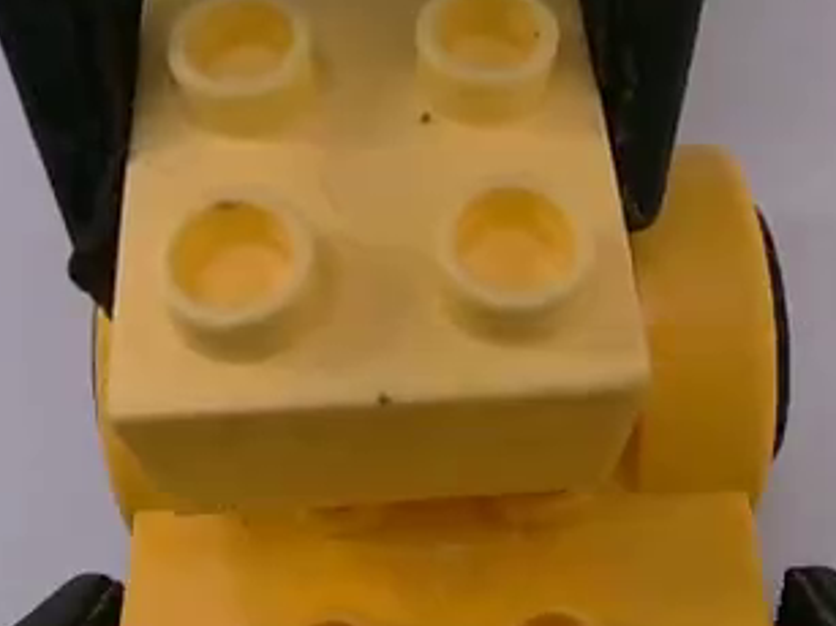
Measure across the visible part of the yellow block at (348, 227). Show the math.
Physical span ≈ 3.2 cm
Opposite edges: (119, 236), (623, 217)
Apparent span = √((623 - 119)² + (236 - 217)²) = 504 px
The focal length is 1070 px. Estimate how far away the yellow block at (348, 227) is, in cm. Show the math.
Depth = focal length × physical span / apparent span = 1070 × 3.2 / 504 = 6.8 cm
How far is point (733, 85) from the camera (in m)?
0.137
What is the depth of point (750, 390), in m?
0.084
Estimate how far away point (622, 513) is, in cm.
8.4
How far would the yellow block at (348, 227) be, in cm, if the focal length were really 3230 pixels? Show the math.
Depth = focal length × physical span / apparent span = 3230 × 3.2 / 504 = 20.5 cm
